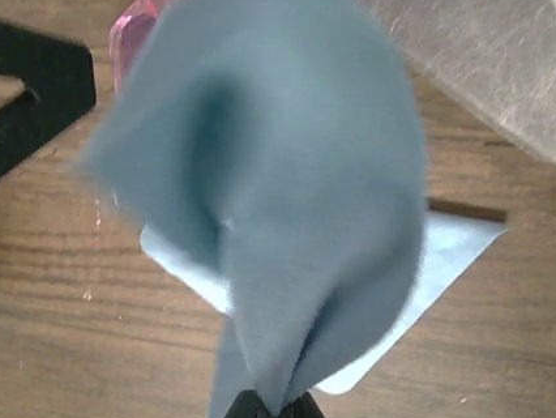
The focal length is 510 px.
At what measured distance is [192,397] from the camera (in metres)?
0.29

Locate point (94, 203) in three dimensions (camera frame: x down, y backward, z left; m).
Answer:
(-0.003, -0.280, 0.102)

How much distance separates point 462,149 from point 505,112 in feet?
0.13

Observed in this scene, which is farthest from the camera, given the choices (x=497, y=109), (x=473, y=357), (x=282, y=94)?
(x=473, y=357)

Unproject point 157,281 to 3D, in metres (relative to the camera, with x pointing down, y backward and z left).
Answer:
(0.041, -0.282, 0.068)

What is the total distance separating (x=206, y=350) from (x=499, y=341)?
154 mm

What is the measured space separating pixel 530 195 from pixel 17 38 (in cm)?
21.2

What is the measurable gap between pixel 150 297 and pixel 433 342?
0.15m

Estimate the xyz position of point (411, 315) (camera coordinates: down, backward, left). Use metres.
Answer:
(0.053, -0.253, -0.067)

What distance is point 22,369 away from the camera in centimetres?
31.7

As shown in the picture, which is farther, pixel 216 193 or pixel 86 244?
pixel 86 244

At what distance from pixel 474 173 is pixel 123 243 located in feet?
0.61

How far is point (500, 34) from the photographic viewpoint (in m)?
0.19

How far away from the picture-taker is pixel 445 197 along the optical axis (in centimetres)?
23.8

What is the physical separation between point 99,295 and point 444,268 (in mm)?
191

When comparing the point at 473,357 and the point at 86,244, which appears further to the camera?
the point at 86,244

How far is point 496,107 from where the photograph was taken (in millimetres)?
194

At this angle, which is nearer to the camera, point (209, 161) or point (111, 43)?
point (209, 161)

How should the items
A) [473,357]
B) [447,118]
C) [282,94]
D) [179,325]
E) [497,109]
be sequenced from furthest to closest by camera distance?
[179,325] > [473,357] > [447,118] > [497,109] > [282,94]

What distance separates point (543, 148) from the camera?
0.634 feet

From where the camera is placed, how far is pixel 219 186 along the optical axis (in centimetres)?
9.5

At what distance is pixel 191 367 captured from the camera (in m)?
0.29

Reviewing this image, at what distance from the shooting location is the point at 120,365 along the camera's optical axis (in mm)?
300
